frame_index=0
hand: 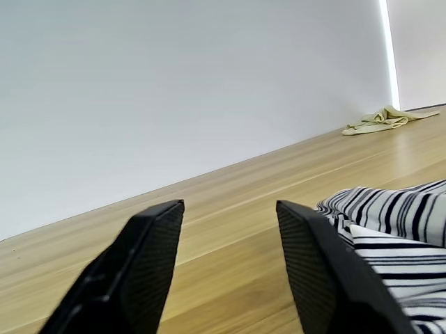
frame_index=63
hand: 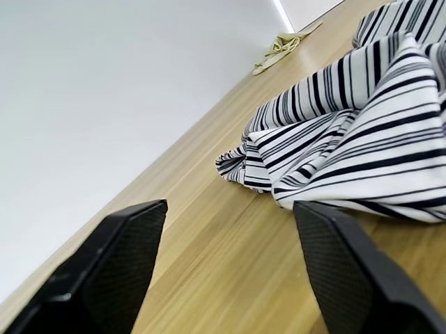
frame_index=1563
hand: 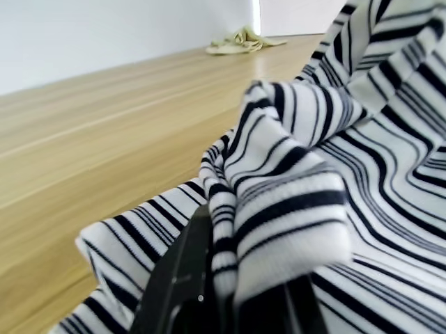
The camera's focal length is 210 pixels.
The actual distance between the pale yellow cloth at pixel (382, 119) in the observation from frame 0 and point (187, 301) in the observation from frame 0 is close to 30.7 inches.
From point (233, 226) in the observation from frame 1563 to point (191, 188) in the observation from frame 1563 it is 2.3 inches.
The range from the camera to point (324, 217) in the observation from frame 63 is 2.8 inches.
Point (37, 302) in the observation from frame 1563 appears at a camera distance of 4.1 inches.
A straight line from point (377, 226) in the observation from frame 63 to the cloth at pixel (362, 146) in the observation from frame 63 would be 1.6 inches long.
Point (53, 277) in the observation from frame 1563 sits 4.4 inches from the camera.
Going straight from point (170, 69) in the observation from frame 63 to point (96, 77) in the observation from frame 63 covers 7.9 inches.
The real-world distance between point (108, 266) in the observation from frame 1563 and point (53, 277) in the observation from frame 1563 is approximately 2.0 inches.
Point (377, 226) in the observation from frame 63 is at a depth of 4.2 inches.
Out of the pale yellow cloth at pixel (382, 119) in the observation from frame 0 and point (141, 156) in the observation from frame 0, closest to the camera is point (141, 156) in the observation from frame 0.
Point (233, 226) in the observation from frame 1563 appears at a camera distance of 2.7 inches.
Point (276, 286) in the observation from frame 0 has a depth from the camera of 6.6 inches.
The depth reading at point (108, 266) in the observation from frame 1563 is 3.5 inches.
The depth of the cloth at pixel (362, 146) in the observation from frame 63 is 4.1 inches.
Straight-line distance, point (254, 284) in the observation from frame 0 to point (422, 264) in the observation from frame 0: 4.4 inches.
